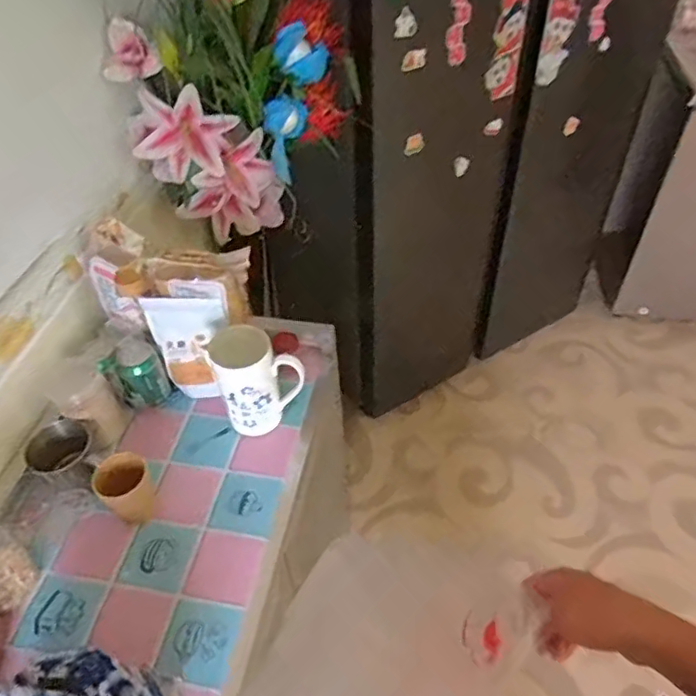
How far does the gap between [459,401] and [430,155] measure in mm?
737

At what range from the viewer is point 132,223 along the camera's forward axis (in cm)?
106.3

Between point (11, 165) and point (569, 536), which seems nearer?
point (11, 165)

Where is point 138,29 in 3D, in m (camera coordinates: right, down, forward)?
(-0.352, -0.535, 0.967)

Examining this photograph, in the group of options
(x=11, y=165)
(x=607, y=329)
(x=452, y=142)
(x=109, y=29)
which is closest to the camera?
(x=11, y=165)

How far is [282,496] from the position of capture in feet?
2.911

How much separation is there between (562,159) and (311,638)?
1.476 m

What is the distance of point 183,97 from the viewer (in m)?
0.971

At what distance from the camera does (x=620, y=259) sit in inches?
79.70

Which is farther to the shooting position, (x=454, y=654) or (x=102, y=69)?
(x=454, y=654)

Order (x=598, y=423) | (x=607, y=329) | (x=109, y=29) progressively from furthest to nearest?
1. (x=607, y=329)
2. (x=598, y=423)
3. (x=109, y=29)

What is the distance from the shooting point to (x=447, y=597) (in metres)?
1.501

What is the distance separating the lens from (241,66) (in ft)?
3.354

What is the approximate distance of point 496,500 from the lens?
5.265 ft

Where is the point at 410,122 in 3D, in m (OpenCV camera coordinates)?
(0.138, -0.496, 1.266)

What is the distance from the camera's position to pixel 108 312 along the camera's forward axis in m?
0.972

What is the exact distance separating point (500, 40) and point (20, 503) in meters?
1.175

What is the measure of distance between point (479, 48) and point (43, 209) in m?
0.873

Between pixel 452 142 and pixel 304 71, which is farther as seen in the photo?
pixel 452 142

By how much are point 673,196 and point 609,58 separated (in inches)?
23.43

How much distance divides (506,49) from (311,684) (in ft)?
4.508

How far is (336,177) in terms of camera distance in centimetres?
125.4

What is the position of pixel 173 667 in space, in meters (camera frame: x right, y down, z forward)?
(-0.217, 0.398, 0.716)
